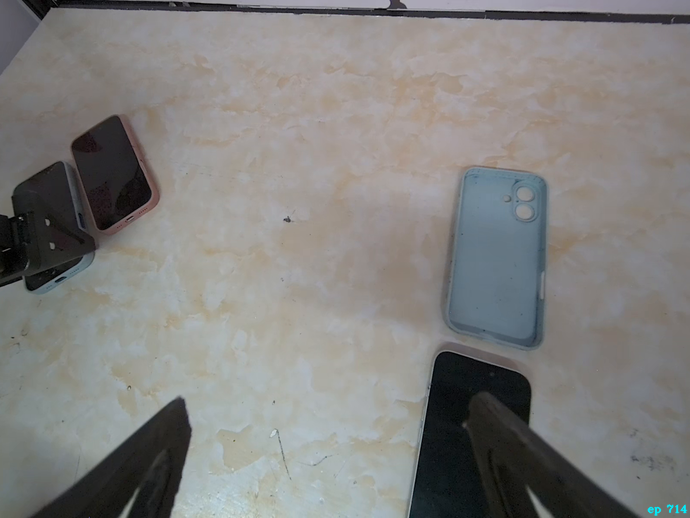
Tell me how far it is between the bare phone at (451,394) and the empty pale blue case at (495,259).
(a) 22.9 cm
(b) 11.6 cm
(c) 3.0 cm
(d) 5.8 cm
b
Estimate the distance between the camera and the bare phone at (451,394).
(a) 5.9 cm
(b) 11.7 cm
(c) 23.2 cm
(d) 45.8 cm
c
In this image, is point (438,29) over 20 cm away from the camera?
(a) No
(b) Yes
b
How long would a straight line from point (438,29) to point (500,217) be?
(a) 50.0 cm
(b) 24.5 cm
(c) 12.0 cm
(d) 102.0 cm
b
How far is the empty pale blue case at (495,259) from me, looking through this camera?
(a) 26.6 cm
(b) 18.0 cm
a
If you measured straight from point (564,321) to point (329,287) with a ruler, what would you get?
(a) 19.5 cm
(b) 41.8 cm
a
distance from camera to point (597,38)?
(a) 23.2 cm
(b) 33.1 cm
b
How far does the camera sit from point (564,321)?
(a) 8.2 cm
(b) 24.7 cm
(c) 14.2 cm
b
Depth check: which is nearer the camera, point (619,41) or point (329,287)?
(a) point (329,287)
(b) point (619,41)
a
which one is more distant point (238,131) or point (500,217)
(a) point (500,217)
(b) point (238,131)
b
